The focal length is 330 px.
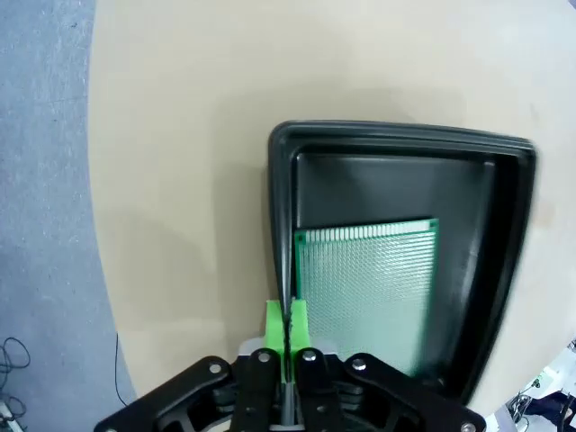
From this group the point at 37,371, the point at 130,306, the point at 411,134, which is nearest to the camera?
the point at 411,134

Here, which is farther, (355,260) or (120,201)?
(355,260)

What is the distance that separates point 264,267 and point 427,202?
0.291 ft

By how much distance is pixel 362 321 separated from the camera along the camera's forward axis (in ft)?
0.547

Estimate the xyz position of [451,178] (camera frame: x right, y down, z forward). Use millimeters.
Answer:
(83, -21, 151)

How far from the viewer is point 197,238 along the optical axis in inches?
5.78

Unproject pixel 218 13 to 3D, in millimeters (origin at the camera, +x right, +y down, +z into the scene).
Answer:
(-32, -94, 125)

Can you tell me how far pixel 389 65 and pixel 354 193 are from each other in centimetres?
7.9

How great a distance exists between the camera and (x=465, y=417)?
7.0 cm

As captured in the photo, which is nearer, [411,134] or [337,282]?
[411,134]

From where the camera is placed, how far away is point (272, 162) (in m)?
0.117

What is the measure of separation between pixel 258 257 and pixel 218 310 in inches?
1.35

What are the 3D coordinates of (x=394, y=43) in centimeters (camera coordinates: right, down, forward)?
(6.0, -10.0, 15.9)

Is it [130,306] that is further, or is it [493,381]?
[493,381]

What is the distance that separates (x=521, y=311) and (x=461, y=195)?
9.72 inches

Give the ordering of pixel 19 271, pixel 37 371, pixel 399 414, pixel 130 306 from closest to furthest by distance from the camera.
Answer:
pixel 399 414
pixel 130 306
pixel 19 271
pixel 37 371

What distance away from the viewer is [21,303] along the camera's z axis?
0.844m

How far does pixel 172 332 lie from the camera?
0.153 meters

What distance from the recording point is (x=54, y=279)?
34.56 inches

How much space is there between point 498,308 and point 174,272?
0.172 metres

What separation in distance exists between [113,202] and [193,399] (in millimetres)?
90

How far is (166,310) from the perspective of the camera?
0.149 meters

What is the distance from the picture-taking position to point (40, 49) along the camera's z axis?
27.29 inches
